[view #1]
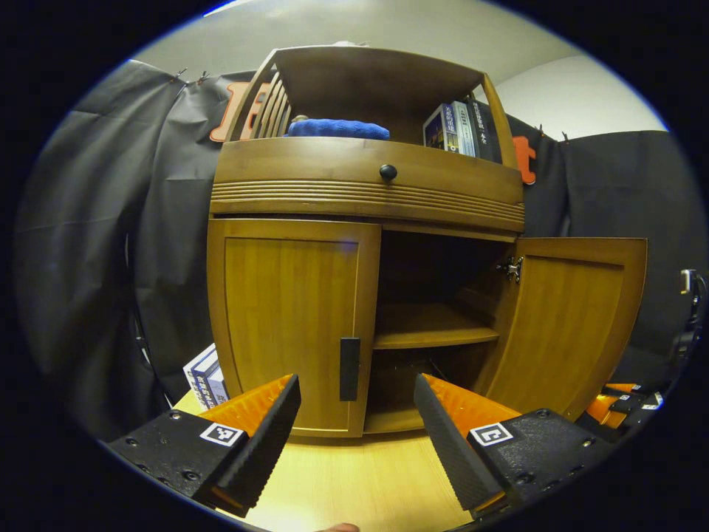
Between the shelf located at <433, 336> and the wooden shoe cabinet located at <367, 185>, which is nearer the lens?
The wooden shoe cabinet

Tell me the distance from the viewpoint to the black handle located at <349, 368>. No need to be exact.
354 millimeters

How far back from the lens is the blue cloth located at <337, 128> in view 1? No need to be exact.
342 millimeters

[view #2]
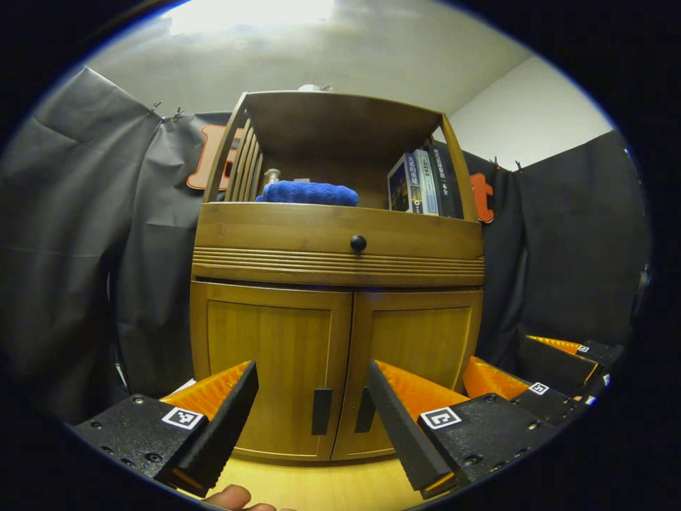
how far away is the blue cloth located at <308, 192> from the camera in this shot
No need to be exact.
394 millimeters

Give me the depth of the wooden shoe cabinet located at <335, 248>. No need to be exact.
347 millimeters

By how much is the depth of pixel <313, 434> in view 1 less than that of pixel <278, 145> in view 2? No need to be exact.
318 millimeters

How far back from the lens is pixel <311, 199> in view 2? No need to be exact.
390 millimeters

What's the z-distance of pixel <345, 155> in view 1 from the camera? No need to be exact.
314 millimeters

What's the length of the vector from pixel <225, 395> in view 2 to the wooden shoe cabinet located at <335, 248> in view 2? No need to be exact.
282 millimeters

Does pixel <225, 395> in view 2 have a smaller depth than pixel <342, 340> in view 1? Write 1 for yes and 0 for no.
1

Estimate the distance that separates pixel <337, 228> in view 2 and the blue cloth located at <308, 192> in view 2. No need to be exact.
106 millimeters

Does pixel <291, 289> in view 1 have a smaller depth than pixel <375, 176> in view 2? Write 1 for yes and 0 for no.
1

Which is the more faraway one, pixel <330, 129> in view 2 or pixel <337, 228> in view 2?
Pixel <330, 129> in view 2

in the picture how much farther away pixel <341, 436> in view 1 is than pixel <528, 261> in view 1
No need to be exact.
68 millimeters

